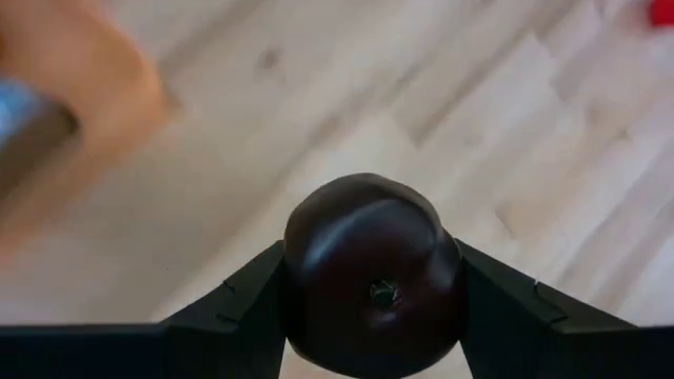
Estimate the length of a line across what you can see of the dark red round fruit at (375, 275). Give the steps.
True size ≈ 4.5 cm
Edges: (288, 275), (463, 275)
Size in pixels = 463 - 288 = 175 px
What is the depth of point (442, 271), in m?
0.083
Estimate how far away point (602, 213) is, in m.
0.318
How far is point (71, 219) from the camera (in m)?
0.226
